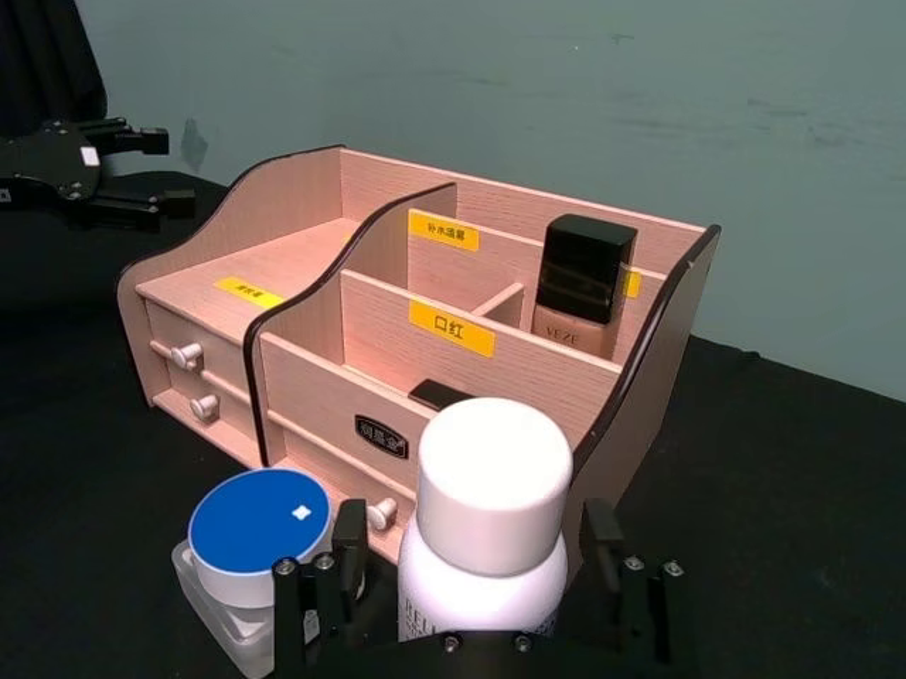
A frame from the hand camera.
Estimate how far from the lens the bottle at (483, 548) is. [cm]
About 11.6cm.
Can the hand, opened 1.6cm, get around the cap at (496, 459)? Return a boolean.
False
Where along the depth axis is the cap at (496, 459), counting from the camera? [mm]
About 121mm.
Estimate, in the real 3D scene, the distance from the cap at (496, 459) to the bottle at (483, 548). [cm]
About 1.9cm.
